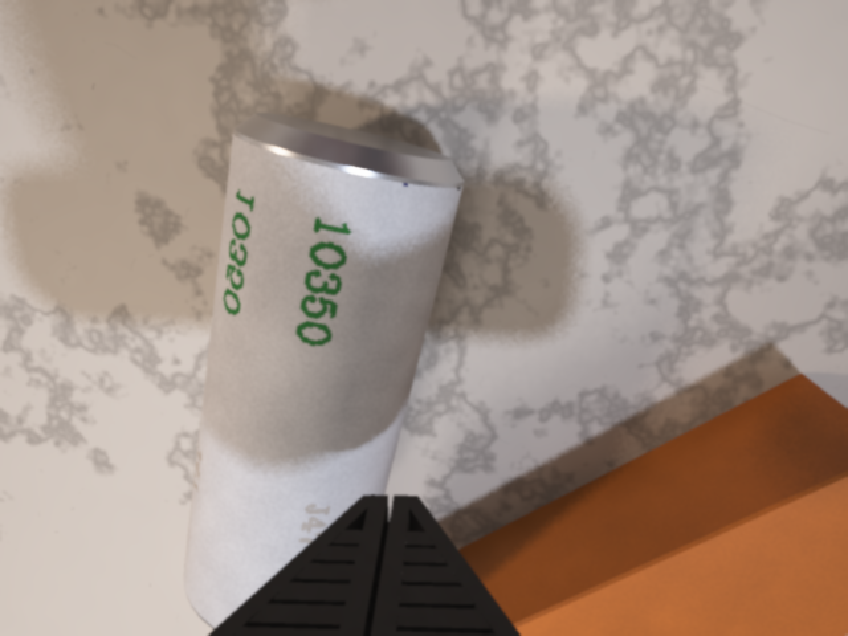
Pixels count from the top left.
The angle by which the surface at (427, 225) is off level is 54°.
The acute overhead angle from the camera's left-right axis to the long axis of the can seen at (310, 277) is 77°.
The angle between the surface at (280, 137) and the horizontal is 50°.
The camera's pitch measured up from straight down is 20°.
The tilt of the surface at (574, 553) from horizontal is 90°.
